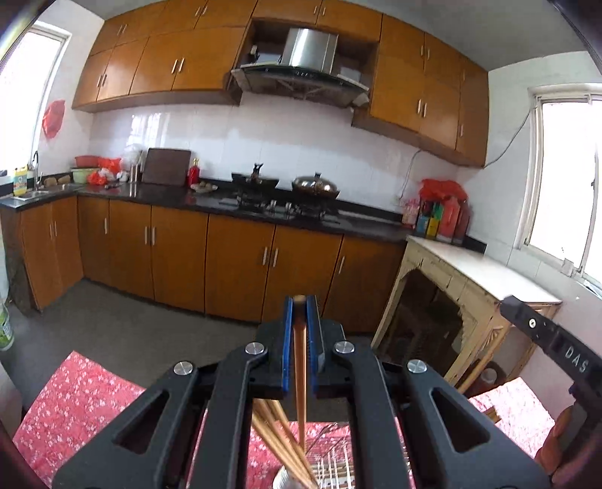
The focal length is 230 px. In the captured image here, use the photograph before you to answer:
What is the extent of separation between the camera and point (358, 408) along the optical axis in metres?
0.050

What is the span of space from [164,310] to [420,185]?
2226mm

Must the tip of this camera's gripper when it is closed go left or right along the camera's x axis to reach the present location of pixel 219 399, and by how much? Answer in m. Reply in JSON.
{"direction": "left", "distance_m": 0.023}

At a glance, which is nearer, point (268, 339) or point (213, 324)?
point (268, 339)

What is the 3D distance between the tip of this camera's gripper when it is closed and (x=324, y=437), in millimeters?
325

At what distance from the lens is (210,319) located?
1403 mm

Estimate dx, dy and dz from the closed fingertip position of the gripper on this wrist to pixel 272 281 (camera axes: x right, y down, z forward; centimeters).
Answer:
(-16.0, 17.6, 120.2)

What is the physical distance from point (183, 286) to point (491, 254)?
7.058 ft

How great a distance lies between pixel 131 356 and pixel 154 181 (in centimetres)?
129.1

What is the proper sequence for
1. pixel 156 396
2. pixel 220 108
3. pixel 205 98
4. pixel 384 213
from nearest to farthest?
1. pixel 156 396
2. pixel 205 98
3. pixel 220 108
4. pixel 384 213

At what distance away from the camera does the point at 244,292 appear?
1348mm

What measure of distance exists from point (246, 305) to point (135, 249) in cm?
80.9

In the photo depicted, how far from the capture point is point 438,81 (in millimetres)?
1160

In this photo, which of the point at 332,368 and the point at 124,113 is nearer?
the point at 332,368

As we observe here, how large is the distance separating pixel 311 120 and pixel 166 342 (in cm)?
179.0

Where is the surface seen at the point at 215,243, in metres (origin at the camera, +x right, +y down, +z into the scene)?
(-0.477, -0.009, 1.236)

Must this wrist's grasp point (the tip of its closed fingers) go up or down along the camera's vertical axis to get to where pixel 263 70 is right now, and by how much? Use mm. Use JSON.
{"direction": "up", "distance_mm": 1058}

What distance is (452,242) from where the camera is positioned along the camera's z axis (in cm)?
155.2

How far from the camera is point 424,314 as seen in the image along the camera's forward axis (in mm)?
1089

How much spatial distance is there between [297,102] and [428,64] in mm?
1074

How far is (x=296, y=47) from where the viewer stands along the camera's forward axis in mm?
1122

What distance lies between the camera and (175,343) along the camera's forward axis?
110.4 cm

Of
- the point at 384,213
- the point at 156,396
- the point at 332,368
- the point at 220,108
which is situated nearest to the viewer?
the point at 156,396

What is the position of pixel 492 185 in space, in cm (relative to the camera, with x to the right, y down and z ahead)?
(149.5, -46.2, 130.8)

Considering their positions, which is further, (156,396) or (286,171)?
(286,171)

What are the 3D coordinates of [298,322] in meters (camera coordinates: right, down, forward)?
(-0.001, 0.040, 0.117)

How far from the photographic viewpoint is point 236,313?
1396mm
